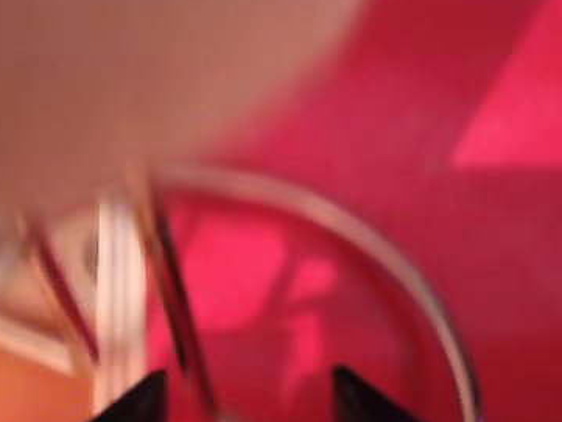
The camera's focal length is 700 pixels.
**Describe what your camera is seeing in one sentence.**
A blurry close-up shows a bright red or pink surface with a thin curved band across it, a pale beige shape at the upper left, a white vertical strip at the left, and dark gripper tips at the bottom edge.

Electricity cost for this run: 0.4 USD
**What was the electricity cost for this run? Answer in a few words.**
0.4 USD

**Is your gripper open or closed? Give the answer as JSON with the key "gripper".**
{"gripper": "open"}

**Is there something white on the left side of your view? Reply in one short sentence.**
Yes, there is a white vertical strip on the left.

**Quick one: depth of the point at (534, 100)? Report lengths in inches.**
9.0 inches

**Along the viewing direction, how far away is the point at (506, 256)? Report lengths in inches.**
7.5 inches

**Which is nearest the camera out of the point seen at (408, 284) and the point at (455, 63)?**
the point seen at (408, 284)

